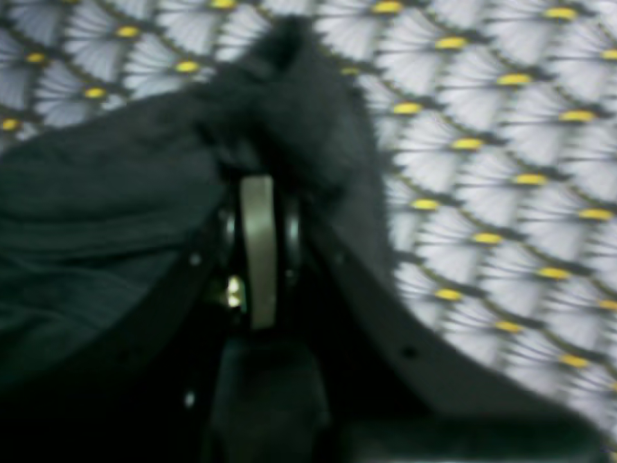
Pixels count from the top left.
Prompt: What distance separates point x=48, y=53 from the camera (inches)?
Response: 5.1 in

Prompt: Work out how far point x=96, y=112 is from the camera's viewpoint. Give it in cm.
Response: 12.9 cm

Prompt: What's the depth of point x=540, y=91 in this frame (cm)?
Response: 13.8 cm

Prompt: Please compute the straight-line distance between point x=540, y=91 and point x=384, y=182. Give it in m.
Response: 0.065 m

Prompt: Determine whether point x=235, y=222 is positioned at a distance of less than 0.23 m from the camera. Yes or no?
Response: yes

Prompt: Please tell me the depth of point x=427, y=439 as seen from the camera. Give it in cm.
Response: 3.8 cm

